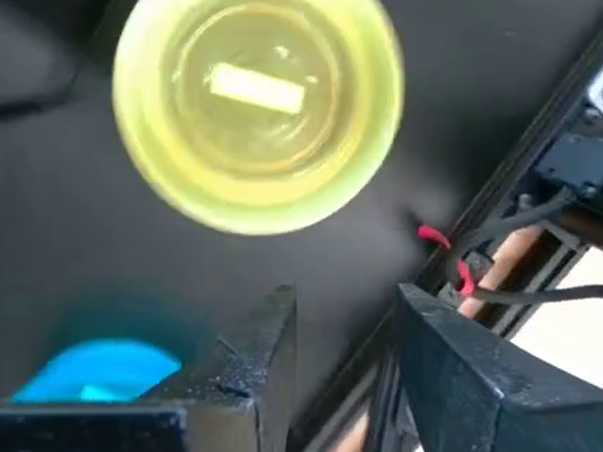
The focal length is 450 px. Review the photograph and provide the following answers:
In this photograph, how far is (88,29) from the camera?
208 mm

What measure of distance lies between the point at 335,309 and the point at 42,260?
15.6 centimetres

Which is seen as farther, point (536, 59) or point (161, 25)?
point (536, 59)

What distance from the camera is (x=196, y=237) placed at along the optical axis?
0.238m

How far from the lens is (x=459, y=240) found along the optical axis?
0.801 ft

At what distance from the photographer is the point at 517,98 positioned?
24.1 cm

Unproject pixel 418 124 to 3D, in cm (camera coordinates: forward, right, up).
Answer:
(24.0, 6.1, 5.3)

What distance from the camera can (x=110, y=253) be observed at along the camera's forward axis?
9.37 inches

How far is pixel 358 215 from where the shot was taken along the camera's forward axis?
0.247 meters

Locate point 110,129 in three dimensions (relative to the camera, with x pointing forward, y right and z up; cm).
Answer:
(21.8, -8.9, 4.5)

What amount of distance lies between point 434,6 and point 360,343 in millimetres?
186

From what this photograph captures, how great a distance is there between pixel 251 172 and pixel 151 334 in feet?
0.355

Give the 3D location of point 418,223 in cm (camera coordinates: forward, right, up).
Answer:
(25.2, 6.5, 0.1)

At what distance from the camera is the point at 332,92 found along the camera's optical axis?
8.90 inches

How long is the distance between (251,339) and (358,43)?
0.172m

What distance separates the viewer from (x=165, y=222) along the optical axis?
0.769ft

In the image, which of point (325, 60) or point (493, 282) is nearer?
point (325, 60)

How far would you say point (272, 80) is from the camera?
0.731 feet

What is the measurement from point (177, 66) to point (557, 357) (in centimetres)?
27.5

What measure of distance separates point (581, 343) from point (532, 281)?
0.059 meters
